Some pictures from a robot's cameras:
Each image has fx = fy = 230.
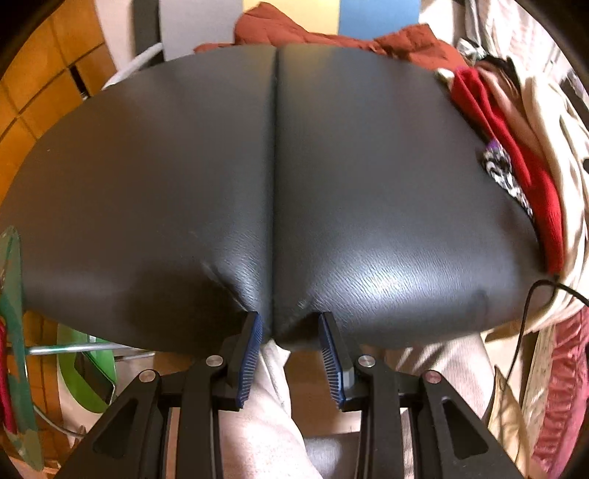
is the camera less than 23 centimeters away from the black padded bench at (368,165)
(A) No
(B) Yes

(B)

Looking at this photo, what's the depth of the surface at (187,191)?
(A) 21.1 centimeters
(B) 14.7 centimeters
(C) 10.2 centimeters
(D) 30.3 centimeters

(B)

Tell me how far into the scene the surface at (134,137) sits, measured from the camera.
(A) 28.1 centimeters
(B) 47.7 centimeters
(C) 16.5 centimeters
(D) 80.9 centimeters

(C)

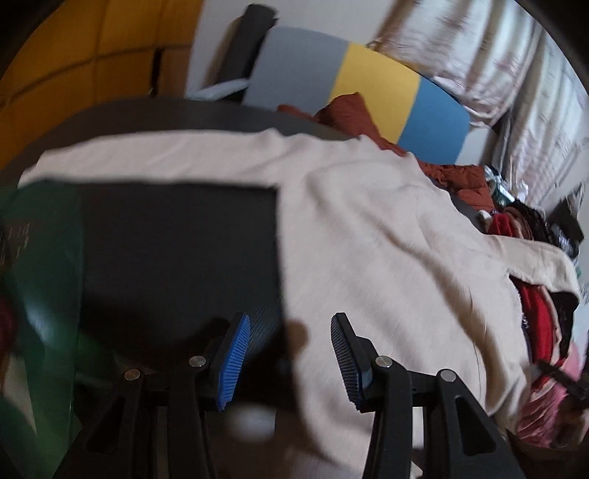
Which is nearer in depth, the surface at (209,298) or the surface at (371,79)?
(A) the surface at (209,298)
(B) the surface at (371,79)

(A)

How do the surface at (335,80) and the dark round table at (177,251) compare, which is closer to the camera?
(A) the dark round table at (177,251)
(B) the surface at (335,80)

(A)

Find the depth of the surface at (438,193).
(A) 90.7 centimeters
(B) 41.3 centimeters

(B)

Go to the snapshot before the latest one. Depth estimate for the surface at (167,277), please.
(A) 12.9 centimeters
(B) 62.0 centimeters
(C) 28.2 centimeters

(A)

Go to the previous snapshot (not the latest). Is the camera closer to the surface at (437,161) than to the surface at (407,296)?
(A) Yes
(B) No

(B)

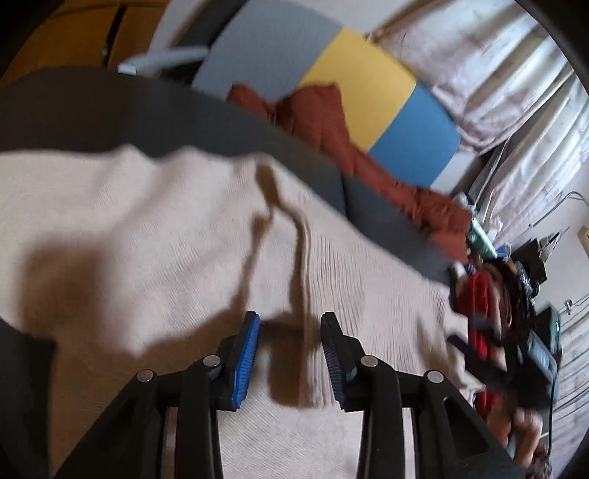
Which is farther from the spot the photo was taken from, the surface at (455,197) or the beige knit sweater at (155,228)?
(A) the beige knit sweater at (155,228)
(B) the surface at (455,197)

(B)

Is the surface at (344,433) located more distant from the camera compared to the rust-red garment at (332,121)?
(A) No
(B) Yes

(A)

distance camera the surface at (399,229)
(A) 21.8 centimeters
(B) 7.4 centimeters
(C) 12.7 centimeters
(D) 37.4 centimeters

(D)

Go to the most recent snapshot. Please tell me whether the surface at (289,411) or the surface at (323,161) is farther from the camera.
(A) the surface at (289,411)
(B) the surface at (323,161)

(B)

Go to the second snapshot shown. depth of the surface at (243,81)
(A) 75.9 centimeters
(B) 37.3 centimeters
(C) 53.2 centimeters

(A)

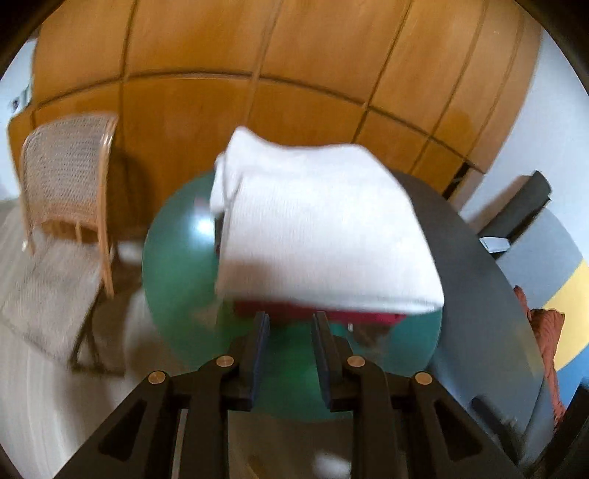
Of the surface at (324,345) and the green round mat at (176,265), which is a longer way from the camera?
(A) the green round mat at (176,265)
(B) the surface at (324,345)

(A)

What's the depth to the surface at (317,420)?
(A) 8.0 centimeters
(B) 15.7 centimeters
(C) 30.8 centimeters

(B)

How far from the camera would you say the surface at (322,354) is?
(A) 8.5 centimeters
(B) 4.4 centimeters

(A)

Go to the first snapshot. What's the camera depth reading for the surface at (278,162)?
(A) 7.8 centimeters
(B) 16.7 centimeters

(B)

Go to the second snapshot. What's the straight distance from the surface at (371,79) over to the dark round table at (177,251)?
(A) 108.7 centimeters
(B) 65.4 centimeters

(A)

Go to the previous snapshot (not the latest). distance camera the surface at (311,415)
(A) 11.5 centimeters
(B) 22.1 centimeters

(A)

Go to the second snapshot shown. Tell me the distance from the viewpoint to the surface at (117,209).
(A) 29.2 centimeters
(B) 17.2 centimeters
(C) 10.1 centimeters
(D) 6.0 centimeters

(B)

